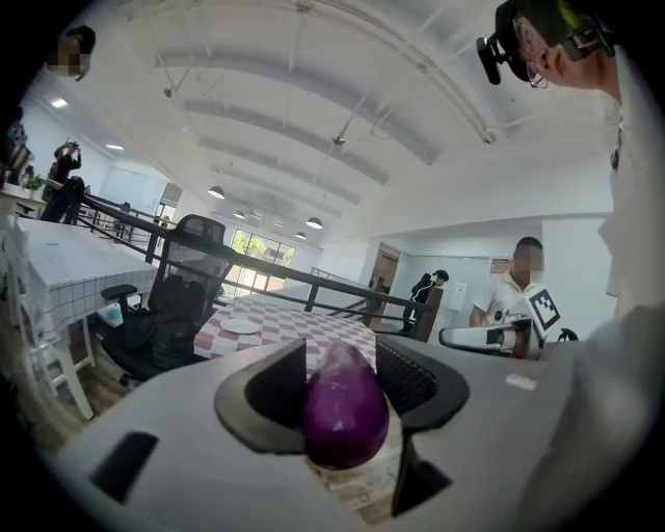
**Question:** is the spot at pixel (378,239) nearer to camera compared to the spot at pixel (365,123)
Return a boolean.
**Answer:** False

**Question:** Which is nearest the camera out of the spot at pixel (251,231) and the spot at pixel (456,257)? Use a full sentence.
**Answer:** From the camera's viewpoint, the closer of the spot at pixel (251,231) and the spot at pixel (456,257) is the spot at pixel (456,257).

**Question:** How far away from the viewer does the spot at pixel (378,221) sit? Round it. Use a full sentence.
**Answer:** The spot at pixel (378,221) is at a depth of 3.8 m.

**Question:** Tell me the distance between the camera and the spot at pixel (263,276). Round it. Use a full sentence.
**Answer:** In camera coordinates, the spot at pixel (263,276) has a depth of 6.7 m.

